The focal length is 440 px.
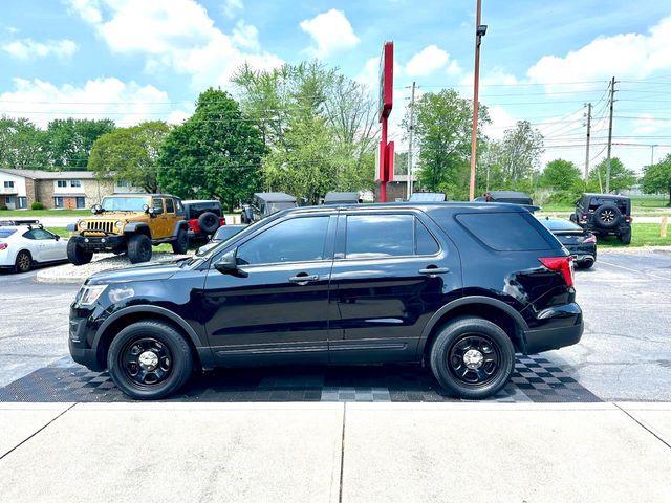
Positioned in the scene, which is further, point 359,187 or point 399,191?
point 399,191

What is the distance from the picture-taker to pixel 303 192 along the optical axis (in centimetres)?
4178

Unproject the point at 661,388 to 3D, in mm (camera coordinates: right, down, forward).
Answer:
(3110, 1307, 4184)

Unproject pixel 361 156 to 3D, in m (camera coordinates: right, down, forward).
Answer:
(2.67, -9.87, 45.56)

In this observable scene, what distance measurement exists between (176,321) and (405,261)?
2111 mm

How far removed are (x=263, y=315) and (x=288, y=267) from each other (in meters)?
0.48

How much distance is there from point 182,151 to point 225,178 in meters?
5.49

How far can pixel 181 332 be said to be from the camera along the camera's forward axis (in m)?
4.01

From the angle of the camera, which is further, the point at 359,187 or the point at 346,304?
the point at 359,187

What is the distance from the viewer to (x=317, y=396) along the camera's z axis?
4074 millimetres

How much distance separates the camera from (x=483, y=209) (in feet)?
13.7

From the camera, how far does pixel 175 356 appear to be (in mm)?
3959

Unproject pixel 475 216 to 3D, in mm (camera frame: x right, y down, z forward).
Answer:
(1323, -332, 4141)

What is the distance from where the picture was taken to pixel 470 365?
399 centimetres

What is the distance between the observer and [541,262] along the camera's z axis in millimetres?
3996

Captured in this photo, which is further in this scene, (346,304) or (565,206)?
(565,206)

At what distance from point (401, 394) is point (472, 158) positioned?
1391 cm

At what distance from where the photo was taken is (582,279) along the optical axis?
10.6 m

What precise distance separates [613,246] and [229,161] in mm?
37105

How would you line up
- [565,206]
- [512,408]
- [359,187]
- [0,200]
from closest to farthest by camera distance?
1. [512,408]
2. [359,187]
3. [565,206]
4. [0,200]

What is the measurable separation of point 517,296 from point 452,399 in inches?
43.7

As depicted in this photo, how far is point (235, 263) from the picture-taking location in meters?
3.85

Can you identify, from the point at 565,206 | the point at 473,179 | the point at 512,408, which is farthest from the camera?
the point at 565,206
